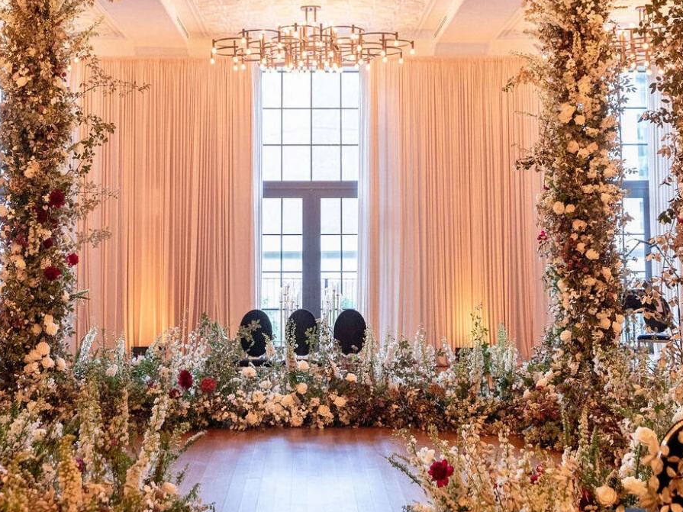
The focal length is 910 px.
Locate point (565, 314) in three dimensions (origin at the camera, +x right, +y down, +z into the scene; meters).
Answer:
(1.75, 0.45, 7.17)

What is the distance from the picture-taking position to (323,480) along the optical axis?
6886 millimetres

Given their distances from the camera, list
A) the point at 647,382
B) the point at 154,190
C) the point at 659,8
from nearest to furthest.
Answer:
the point at 659,8 → the point at 647,382 → the point at 154,190

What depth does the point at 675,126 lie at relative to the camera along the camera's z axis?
4.73 m

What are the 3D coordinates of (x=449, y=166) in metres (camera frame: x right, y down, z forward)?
(1.44, -1.21, 12.17)

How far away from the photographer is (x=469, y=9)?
33.1 feet

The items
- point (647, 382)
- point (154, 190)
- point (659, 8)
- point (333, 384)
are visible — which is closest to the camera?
point (659, 8)

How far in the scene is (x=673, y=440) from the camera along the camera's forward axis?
12.6ft

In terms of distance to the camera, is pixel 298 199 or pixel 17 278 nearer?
pixel 17 278

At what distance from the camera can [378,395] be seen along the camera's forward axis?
28.9 feet

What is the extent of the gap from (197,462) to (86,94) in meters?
6.20

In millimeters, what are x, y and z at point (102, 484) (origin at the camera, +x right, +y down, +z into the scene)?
(-959, 915, 3674)

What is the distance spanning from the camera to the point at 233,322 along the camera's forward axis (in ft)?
39.3

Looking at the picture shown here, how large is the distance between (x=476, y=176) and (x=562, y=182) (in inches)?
202

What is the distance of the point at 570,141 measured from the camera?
6927 mm

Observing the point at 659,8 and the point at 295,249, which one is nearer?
the point at 659,8

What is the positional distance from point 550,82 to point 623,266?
157 centimetres

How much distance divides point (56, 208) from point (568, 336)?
402 centimetres

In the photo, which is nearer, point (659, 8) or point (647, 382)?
point (659, 8)

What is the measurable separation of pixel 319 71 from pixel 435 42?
2.01 meters

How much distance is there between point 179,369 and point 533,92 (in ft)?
20.9

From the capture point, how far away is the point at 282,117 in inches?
495

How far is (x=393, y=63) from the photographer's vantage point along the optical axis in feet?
40.0
